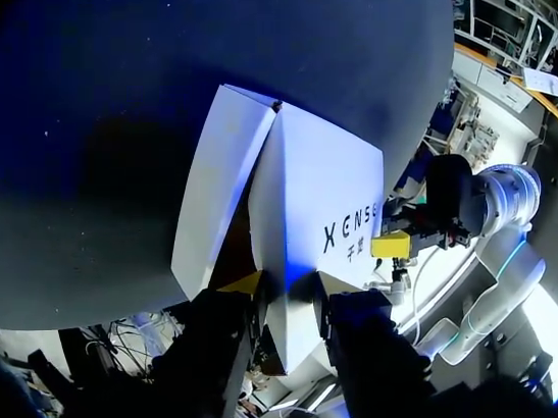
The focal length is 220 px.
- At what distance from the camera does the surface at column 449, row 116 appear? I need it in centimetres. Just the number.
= 292.4
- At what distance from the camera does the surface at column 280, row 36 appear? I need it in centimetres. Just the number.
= 9.9
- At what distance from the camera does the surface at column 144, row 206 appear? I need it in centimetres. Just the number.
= 11.4
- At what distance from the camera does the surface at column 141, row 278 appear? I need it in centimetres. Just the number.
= 14.4
